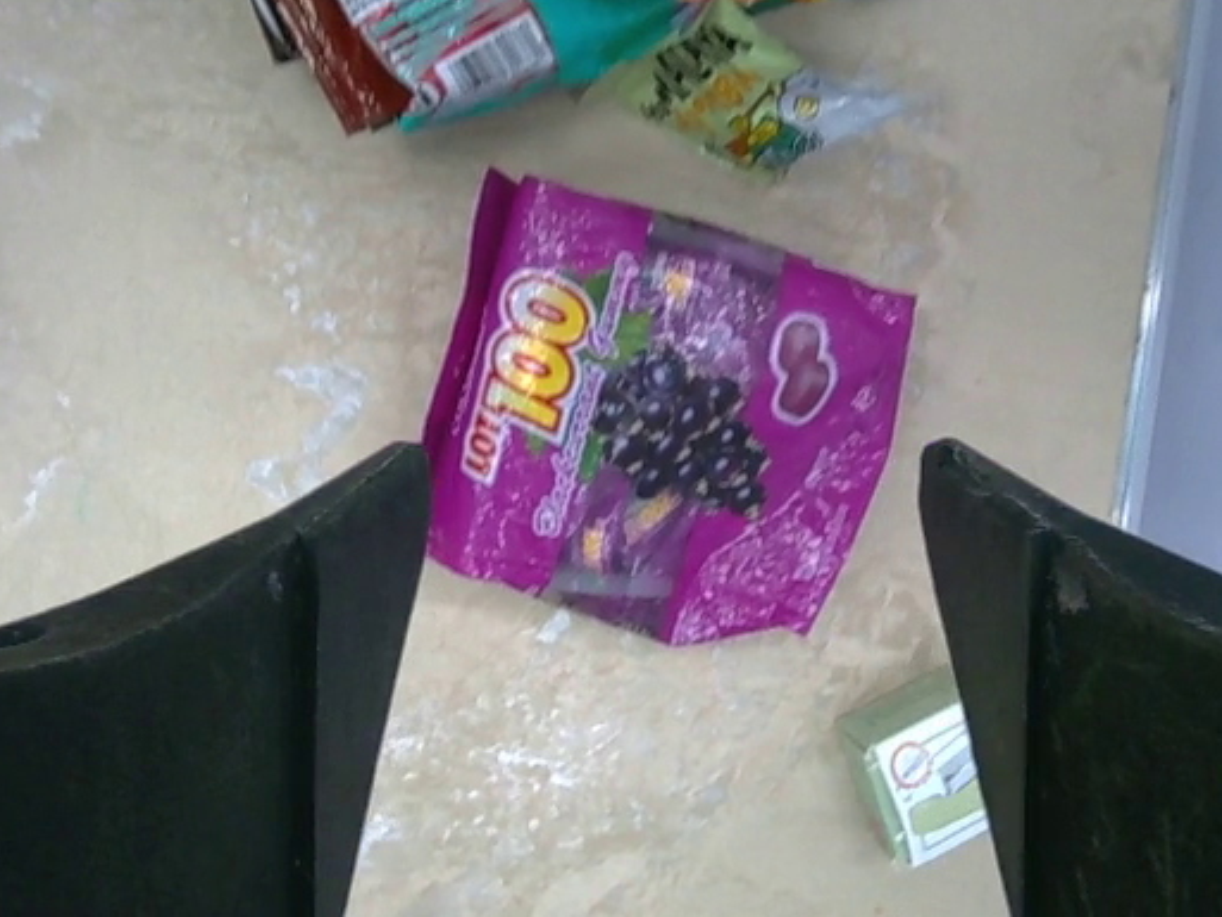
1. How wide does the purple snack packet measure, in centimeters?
Approx. 16 cm.
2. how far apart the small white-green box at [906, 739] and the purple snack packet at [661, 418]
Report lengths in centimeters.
Approx. 17 cm.
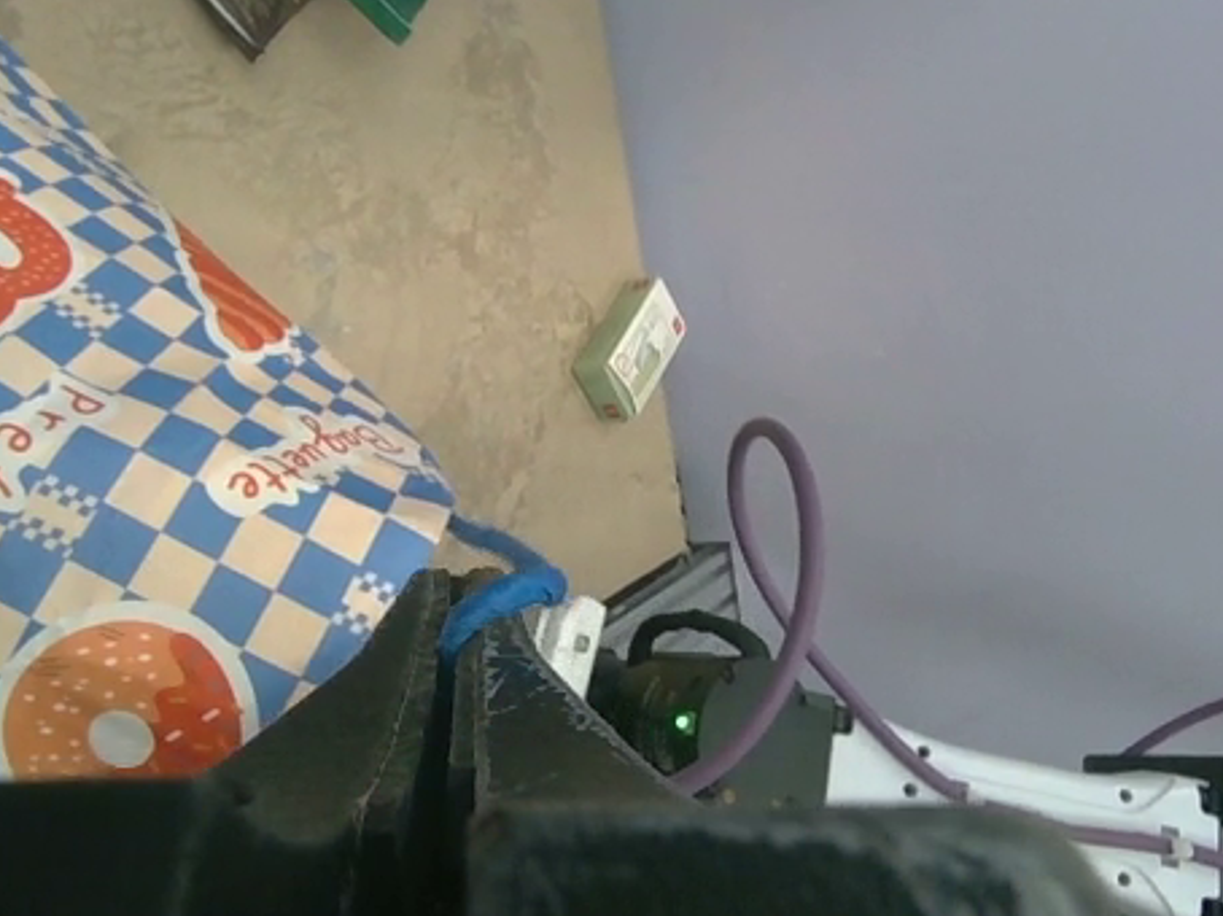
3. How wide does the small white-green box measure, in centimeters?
Approx. 6 cm.
